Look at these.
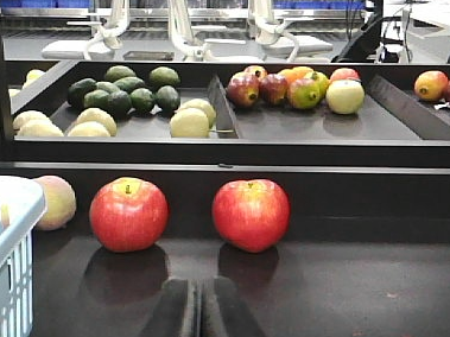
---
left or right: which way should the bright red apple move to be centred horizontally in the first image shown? Right
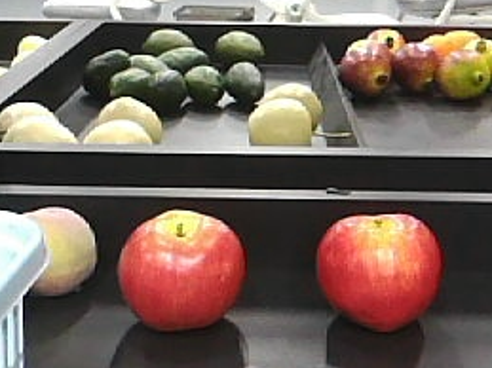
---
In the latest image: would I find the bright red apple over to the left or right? Right
